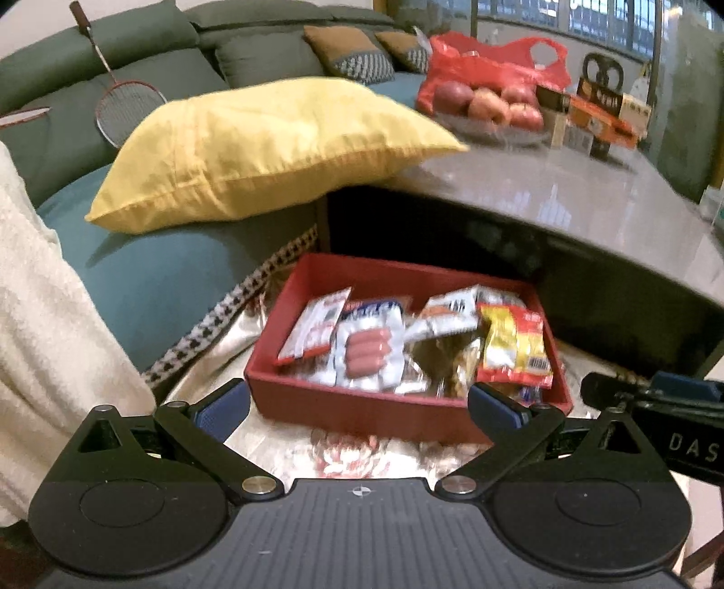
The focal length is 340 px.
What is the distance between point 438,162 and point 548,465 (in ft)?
1.456

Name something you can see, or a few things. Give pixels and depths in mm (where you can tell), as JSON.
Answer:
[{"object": "badminton racket", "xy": [121, 99], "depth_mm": 546}, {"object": "red open box", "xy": [362, 410], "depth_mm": 271}, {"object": "clear sausage pack", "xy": [366, 351]}, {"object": "yellow pillow", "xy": [267, 150], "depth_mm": 294}]

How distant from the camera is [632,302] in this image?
30.1 centimetres

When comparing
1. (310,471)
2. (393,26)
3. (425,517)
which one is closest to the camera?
(425,517)

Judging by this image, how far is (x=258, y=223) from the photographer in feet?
1.205

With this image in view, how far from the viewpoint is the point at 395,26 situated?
1.886m

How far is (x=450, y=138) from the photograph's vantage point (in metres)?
0.328

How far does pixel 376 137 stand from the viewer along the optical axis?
30.6 cm

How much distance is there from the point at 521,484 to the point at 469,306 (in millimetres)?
314

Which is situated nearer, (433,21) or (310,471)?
(310,471)

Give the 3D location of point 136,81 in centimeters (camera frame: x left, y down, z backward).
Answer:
(56.7, -57.1, -57.0)

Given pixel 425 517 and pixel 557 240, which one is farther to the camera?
pixel 557 240

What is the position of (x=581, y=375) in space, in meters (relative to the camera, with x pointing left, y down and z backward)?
(-0.276, 0.085, -0.353)

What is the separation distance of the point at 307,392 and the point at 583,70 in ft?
12.172

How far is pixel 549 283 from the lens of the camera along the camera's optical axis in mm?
358

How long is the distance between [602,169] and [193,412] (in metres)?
0.723

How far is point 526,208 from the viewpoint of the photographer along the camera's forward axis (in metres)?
0.336

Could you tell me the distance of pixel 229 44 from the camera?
878mm
